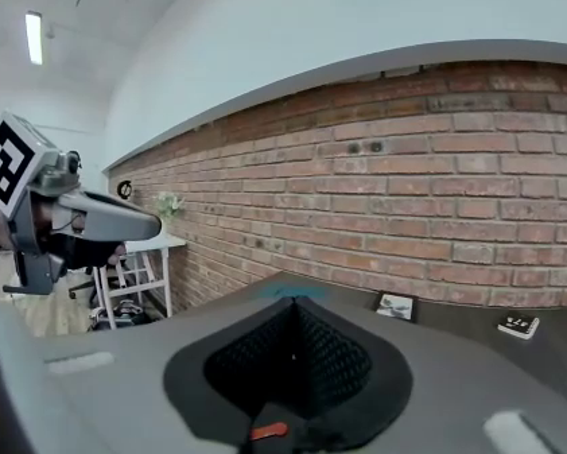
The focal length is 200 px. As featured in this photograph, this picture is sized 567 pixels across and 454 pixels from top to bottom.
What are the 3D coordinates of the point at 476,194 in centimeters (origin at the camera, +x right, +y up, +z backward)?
(48.4, 6.5, -38.4)

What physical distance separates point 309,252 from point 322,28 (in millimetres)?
723

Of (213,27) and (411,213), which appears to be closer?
(411,213)

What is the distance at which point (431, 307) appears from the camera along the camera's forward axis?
44.7cm

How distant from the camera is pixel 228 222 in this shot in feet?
3.091

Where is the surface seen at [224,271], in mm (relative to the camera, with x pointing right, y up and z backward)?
(-292, -223, -991)

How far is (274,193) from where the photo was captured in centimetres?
76.5

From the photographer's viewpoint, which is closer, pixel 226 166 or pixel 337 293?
pixel 337 293

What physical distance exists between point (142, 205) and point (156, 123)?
3.021ft

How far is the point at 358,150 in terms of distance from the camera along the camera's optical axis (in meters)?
0.556

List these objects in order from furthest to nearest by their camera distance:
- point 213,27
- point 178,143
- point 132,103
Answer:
point 132,103 → point 178,143 → point 213,27

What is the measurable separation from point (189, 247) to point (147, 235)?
3.653 feet

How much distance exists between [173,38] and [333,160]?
165.7 centimetres

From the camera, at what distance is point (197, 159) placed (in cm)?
107.5

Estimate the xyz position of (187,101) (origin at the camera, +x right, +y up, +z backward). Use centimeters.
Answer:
(-50.9, 63.3, -87.9)

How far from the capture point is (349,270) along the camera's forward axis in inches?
24.32

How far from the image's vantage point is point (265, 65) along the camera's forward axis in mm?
563

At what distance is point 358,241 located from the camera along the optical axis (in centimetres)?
59.1

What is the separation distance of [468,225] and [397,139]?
0.986 ft

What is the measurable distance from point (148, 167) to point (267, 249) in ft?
4.974

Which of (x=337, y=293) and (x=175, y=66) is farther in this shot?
(x=175, y=66)

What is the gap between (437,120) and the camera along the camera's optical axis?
411 millimetres

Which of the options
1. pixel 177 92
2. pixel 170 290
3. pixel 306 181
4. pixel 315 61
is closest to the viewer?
pixel 315 61
